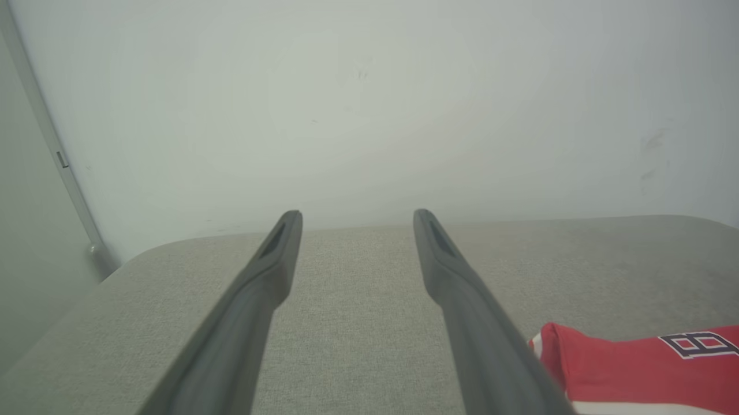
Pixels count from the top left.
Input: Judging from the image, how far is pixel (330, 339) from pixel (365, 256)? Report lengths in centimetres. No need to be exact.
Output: Straight line: 15 centimetres.
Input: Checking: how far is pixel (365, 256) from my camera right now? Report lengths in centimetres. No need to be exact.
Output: Pixel (365, 256) sits about 41 centimetres away.
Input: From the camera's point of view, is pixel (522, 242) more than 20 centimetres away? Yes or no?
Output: Yes
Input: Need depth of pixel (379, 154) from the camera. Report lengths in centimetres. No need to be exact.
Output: I'd say 64 centimetres.
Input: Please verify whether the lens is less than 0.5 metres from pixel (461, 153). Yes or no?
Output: No
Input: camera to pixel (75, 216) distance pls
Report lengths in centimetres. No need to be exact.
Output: Roughly 62 centimetres from the viewpoint.
